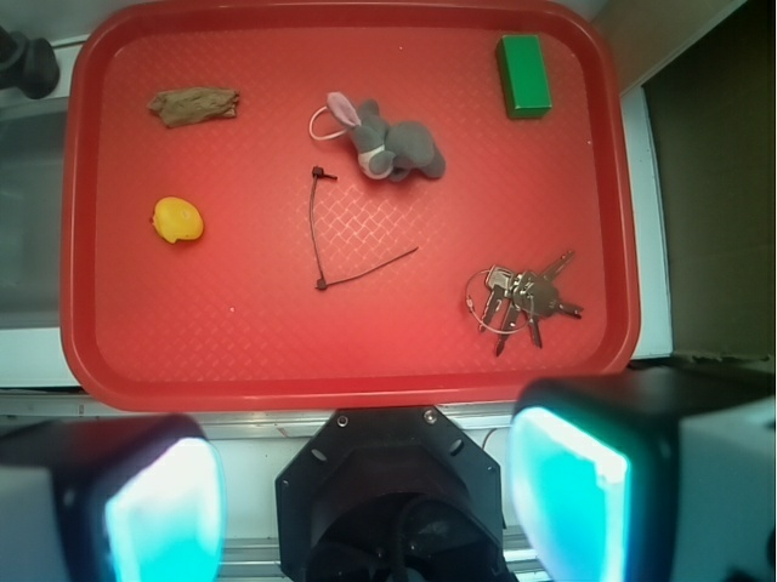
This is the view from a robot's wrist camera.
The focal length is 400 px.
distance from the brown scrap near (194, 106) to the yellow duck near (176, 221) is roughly 3.5 in
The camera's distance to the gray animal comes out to 10.2 in.
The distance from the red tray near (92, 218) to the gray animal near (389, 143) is 8.7 in.
